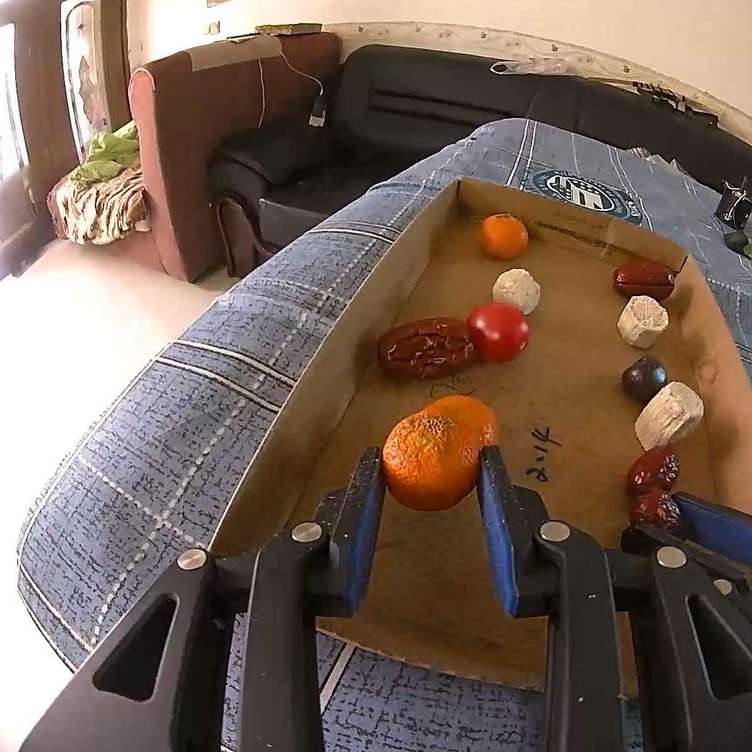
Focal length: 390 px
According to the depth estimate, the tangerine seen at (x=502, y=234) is 9.9 inches from the camera.
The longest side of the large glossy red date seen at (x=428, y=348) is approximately 1.7 inches.
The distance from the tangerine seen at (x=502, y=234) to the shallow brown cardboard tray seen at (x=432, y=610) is 8.8 inches.
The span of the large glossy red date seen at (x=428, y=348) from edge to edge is 1.0 inches.
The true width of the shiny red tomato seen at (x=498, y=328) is 1.1 inches.
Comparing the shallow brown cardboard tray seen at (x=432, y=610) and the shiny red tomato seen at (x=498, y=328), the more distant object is the shiny red tomato.
